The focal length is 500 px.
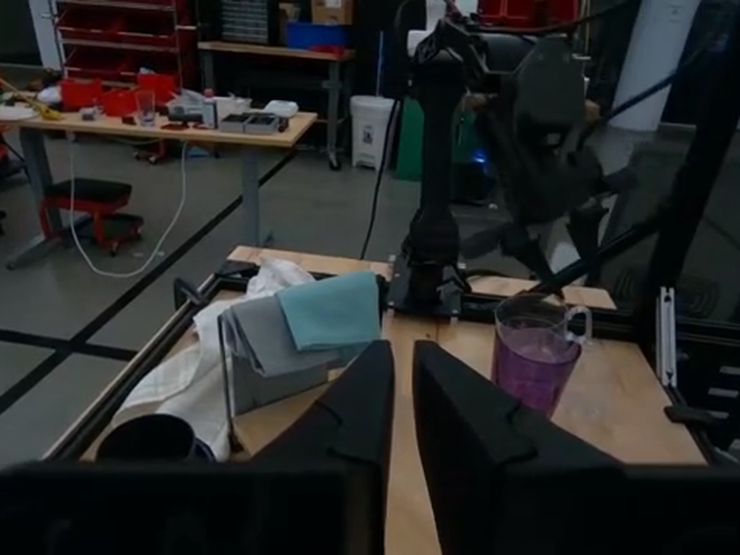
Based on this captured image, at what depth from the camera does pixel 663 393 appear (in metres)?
0.728

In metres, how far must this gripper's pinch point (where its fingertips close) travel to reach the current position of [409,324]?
0.750

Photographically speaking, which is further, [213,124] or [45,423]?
[213,124]

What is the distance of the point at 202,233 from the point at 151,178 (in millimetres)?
1461

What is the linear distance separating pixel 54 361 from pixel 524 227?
2343mm

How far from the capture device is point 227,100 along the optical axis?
2.969 m

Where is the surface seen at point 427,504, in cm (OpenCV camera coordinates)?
(5.6, 22.2, 48.3)

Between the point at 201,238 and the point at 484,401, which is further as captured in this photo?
the point at 201,238

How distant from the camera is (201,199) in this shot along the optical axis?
4174mm

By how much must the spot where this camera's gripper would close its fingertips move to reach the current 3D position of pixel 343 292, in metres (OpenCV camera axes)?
(-0.040, -0.003, 0.452)

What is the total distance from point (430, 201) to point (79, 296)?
2.568 m

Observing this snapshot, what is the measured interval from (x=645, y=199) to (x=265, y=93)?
493.8 cm

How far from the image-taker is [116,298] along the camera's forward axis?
2.716 m

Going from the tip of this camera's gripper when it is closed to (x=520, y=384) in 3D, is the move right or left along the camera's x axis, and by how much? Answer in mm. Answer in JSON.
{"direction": "right", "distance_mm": 151}

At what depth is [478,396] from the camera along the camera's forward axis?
0.077 m

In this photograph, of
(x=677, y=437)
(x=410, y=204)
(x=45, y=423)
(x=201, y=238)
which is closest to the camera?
(x=677, y=437)

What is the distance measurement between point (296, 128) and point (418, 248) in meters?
2.092

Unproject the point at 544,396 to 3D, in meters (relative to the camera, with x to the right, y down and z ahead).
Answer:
(0.189, 0.129, 0.537)

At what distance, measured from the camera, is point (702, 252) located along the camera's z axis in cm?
156.4

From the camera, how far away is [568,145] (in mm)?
452

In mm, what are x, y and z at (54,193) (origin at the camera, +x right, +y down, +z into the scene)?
(-2037, -543, 3174)

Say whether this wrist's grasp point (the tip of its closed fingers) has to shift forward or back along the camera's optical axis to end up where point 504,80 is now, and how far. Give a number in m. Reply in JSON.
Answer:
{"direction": "forward", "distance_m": 0.376}

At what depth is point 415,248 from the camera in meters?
0.821

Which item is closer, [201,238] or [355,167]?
[201,238]

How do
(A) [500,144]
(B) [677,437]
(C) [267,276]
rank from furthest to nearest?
(C) [267,276] → (B) [677,437] → (A) [500,144]

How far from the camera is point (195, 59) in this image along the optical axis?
562.2 cm

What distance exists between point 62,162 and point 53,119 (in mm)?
2155
